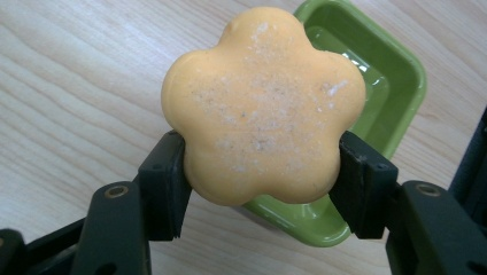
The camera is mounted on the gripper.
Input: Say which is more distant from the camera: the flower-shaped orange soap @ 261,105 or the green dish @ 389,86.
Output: the green dish
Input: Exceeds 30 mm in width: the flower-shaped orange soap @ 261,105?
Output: yes
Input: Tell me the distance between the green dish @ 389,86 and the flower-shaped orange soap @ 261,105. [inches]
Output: approx. 5 in
